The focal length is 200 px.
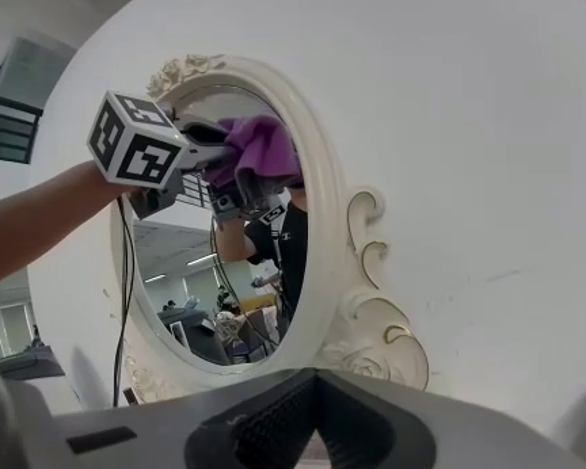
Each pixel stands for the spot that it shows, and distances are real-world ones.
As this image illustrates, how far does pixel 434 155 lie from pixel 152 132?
308 millimetres

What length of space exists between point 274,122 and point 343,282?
232mm

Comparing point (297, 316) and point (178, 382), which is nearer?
point (297, 316)

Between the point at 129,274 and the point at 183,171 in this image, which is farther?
the point at 129,274

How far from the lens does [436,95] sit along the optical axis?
0.746 ft

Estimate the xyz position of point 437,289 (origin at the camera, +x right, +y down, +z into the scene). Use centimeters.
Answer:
(17.6, 6.2, 20.8)

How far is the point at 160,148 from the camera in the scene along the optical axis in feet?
0.604

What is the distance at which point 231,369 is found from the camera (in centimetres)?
32.0

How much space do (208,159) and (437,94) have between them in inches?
12.75

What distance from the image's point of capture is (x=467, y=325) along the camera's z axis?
7.54 inches

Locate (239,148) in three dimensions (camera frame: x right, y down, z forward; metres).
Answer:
(-0.078, -0.126, 0.294)

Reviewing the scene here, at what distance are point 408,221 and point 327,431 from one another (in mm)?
227

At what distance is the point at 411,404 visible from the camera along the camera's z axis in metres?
0.051

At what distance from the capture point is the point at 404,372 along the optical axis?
199 mm

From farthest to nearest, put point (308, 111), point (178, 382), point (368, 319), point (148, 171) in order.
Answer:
point (178, 382)
point (308, 111)
point (368, 319)
point (148, 171)

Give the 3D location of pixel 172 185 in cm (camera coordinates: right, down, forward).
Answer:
(-15.1, -6.6, 24.6)

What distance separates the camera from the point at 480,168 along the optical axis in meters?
0.204

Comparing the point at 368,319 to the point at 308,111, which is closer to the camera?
the point at 368,319

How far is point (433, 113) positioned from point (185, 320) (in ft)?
4.105

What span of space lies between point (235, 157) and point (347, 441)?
335 mm

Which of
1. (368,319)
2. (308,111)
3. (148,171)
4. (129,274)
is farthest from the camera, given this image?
(129,274)

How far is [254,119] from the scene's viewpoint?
0.268m

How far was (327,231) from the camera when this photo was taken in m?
0.245
